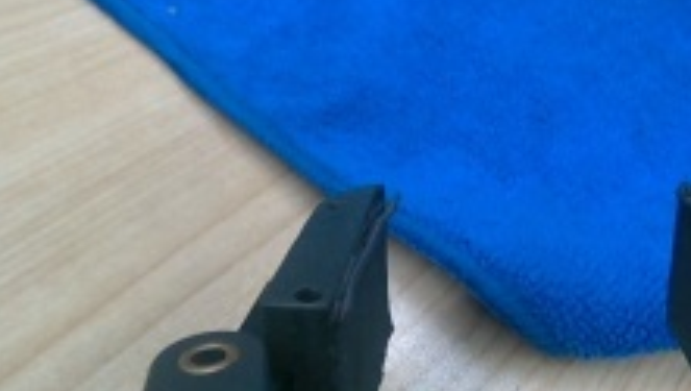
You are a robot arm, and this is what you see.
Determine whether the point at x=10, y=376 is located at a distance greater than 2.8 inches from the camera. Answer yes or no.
Yes.
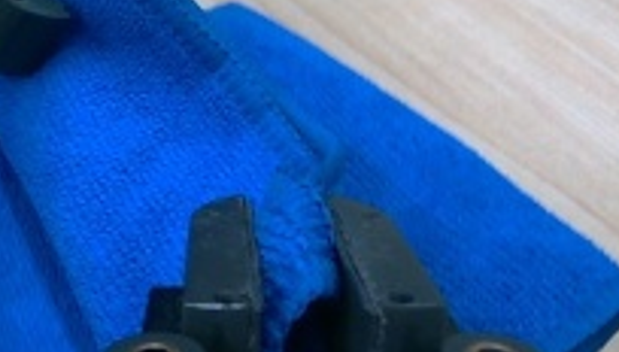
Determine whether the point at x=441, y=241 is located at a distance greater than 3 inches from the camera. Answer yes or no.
Yes.
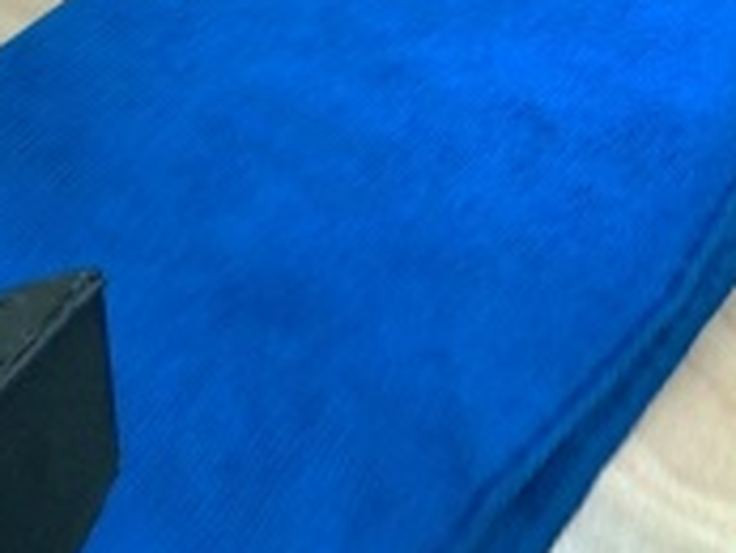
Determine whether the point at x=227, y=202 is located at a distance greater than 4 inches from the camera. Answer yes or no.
Yes.
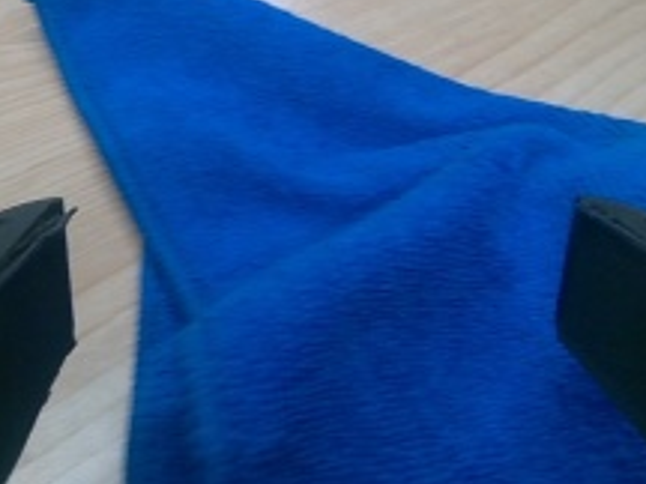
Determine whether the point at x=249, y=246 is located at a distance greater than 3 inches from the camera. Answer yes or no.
Yes.
